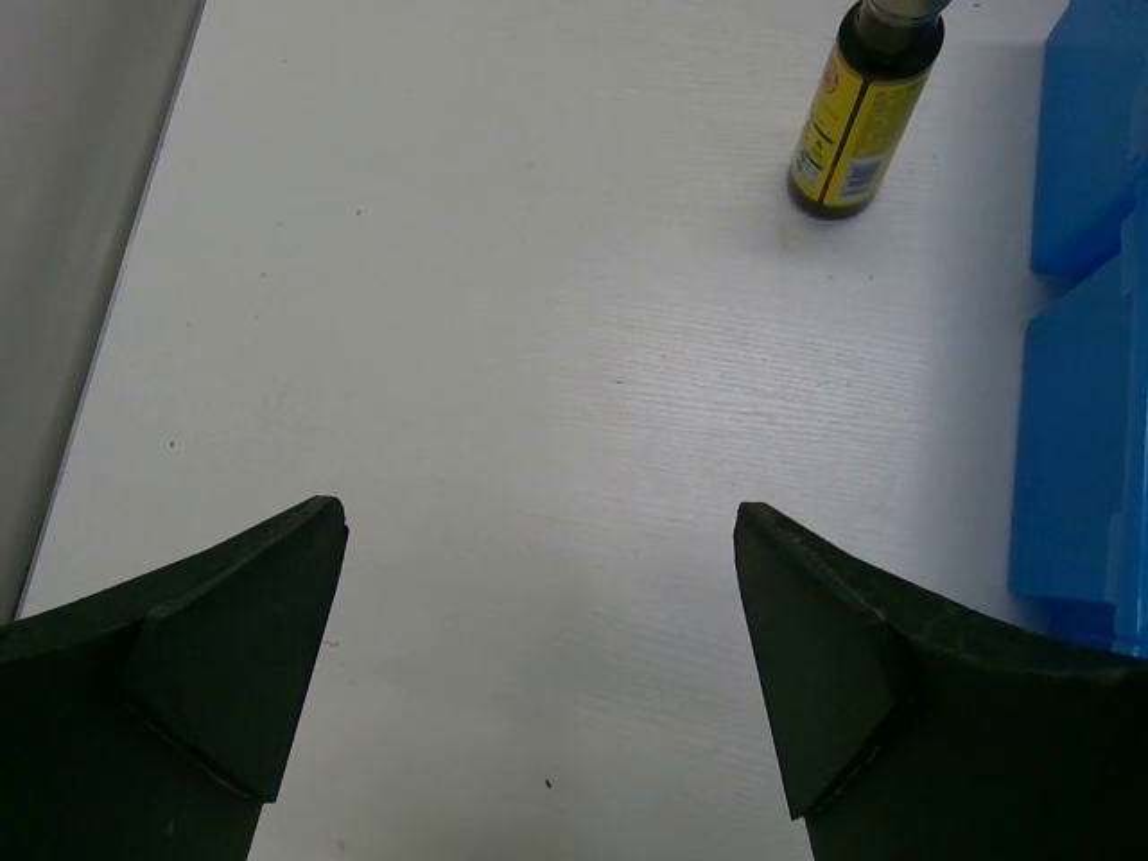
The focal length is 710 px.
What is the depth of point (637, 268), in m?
0.364
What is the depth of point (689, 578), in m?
0.333
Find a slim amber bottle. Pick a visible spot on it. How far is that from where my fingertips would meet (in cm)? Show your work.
Where the fingertips would meet: at (534, 516), depth ≈ 14.9 cm
Slim amber bottle: at (887, 45), depth ≈ 24.6 cm
Ahead = object depth - fingertip depth = 24.6 - 14.9 = 9.7 cm
Right of the fingertips ≈ 12.1 cm
Down from the fingertips ≈ -15.5 cm
Straight-line distance = √(ahead² + right² + down²) = √(9.7² + 12.1² + (-15.5)²) = 21.9 cm
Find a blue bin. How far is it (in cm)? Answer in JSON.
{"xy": [1095, 103], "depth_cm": 28.6}
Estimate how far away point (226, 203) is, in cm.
41.3
